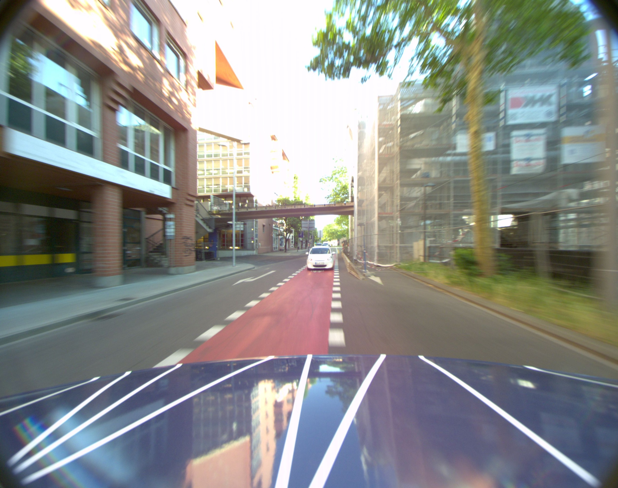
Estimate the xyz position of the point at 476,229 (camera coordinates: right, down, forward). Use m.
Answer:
(4.98, -0.52, 6.50)

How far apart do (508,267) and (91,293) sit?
43.3ft

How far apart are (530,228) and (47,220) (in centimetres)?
2952

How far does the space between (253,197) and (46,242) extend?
23.3m

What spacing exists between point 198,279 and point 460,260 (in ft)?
35.7

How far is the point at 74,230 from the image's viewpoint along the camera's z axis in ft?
32.6

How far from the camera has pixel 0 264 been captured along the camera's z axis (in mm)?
7782

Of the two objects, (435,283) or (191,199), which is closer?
(435,283)

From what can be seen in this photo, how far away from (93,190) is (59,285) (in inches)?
167

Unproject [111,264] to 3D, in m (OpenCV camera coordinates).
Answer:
(-7.09, 0.66, 7.74)

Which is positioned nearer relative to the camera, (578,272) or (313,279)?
(578,272)

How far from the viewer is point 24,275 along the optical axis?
8.37 meters

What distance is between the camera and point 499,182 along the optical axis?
1283 centimetres

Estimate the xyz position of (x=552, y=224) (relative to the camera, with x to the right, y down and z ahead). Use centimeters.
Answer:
(1978, -183, 1771)

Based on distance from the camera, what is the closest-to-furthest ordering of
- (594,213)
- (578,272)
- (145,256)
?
1. (594,213)
2. (578,272)
3. (145,256)

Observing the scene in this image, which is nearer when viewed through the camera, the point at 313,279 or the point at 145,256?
the point at 313,279

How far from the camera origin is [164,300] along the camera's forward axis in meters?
7.10

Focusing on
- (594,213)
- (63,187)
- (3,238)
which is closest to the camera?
(594,213)

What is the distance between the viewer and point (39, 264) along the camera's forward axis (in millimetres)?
8816

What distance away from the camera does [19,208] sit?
366 inches

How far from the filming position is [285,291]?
8144 millimetres

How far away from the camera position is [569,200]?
40.1 ft

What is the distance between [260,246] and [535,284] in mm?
31939
